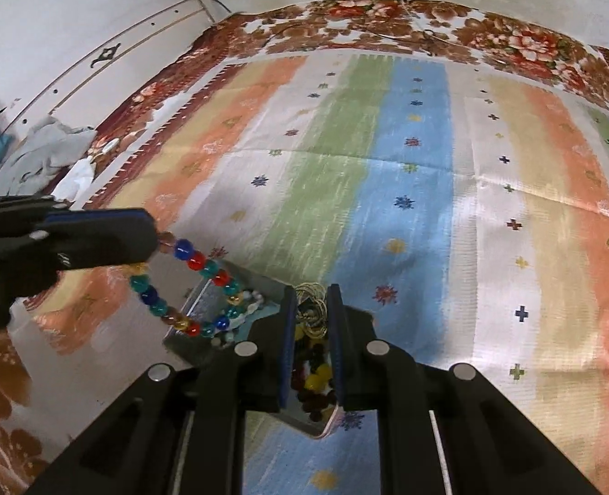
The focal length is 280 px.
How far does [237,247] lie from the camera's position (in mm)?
324

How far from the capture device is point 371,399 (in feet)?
0.226

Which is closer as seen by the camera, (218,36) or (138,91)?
(138,91)

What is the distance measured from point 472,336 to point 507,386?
63mm

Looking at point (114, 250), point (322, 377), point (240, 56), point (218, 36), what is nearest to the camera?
point (114, 250)

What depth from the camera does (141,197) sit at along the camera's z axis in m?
0.406

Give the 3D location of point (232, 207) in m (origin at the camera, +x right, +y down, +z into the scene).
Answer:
(-0.095, -0.052, 0.359)

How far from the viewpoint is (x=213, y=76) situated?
667 millimetres

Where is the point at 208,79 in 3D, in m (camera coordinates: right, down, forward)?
(-0.276, -0.468, 0.661)

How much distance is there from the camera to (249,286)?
25.7cm

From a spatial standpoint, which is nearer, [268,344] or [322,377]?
[268,344]

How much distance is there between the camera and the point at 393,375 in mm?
70

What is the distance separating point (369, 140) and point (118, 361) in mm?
447

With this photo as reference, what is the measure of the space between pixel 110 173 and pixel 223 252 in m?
0.391

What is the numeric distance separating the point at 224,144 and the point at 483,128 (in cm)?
43.7

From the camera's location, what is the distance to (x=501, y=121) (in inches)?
14.29

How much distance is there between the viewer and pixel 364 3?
0.739 meters

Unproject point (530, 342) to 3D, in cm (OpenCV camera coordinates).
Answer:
(21.2, 9.5, 19.1)

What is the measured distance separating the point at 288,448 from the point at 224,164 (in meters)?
0.387

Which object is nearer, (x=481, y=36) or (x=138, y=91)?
(x=481, y=36)

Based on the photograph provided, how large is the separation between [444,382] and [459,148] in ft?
1.230

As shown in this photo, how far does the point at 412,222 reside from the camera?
296mm

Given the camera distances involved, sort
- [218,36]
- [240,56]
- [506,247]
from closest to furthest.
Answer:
[506,247] < [240,56] < [218,36]
